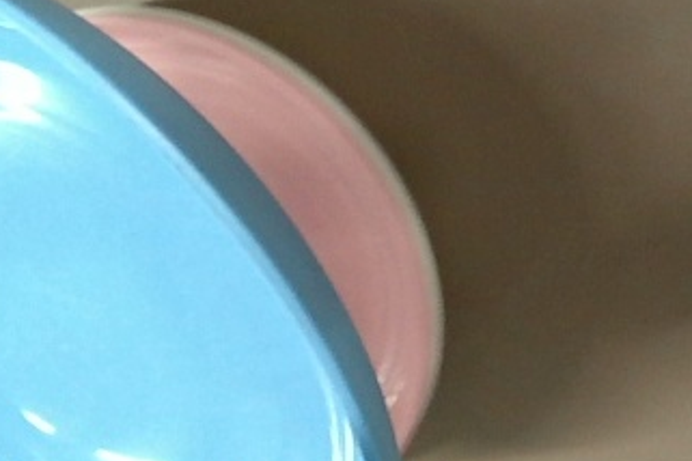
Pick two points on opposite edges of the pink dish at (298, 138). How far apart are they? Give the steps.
Physical size ≈ 14.4 cm
Opposite edges: (181, 14), (438, 362)
Apparent size = √((438 - 181)² + (362 - 14)²) = 433 px
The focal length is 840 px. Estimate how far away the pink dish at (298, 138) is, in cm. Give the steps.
Depth = focal length · physical size / apparent size = 840 · 14.4 / 433 = 27.9 cm
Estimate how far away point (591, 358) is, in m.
0.294
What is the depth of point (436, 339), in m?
0.286
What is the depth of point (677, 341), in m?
0.282
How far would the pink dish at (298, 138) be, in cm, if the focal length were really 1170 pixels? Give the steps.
Depth = focal length · physical size / apparent size = 1170 · 14.4 / 433 = 38.9 cm
